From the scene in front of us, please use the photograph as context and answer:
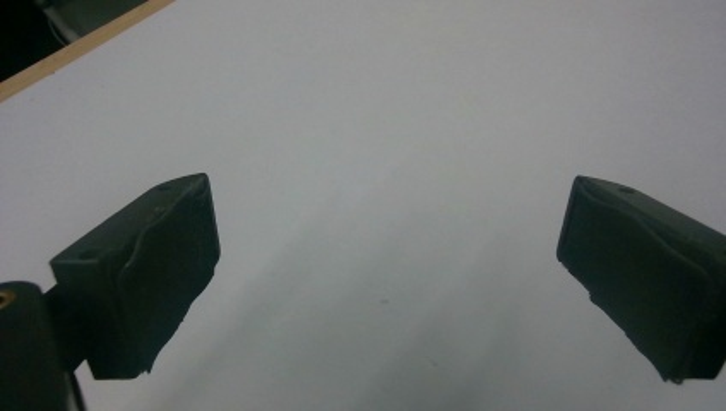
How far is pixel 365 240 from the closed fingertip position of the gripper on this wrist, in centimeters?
7.4

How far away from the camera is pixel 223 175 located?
21.8cm

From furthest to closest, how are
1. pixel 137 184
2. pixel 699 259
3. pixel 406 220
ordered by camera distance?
pixel 137 184, pixel 406 220, pixel 699 259

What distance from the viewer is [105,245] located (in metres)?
0.06

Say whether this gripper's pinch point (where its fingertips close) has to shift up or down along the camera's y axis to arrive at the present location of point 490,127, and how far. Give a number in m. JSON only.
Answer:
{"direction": "up", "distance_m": 0.039}

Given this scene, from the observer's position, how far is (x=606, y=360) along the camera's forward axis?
13.4 cm

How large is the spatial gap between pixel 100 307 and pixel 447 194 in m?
0.15

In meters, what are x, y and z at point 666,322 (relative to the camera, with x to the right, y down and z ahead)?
(0.054, 0.021, 0.065)

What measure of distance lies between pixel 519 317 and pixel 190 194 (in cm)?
12.9

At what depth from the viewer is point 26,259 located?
20.4cm

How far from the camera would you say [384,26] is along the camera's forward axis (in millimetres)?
284

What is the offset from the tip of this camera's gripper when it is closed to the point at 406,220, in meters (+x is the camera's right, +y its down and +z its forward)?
(0.016, 0.012, 0.074)

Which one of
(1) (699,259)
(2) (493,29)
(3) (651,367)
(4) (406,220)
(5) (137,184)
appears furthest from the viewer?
(2) (493,29)

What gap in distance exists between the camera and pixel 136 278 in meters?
0.07

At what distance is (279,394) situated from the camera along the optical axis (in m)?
0.15

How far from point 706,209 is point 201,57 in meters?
0.34

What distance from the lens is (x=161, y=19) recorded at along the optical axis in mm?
358

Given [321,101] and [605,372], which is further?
[321,101]

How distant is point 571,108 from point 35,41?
6.542ft

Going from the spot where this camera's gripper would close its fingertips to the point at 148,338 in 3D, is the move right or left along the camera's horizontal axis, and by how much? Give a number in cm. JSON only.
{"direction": "left", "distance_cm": 4.5}

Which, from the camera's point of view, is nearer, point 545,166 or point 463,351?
point 463,351

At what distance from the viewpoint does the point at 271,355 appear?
0.15 metres

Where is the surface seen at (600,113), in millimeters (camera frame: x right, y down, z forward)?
(128, -50, 200)

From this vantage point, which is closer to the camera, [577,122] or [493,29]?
[577,122]

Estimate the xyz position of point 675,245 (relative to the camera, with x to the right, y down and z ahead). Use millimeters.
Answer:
(54, 7, 64)

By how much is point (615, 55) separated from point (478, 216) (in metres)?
0.15

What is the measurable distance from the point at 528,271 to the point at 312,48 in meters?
0.22
